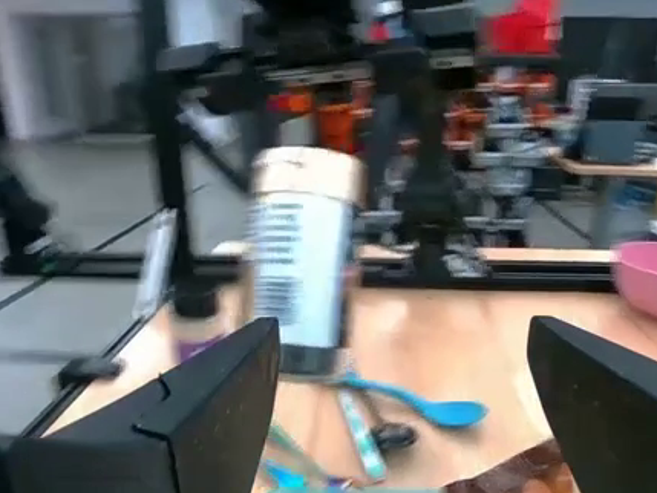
the printed white label seen at (299, 222) left or right of hand: Left.
the printed white label seen at (299, 222) observed depth: 21.7 centimeters.
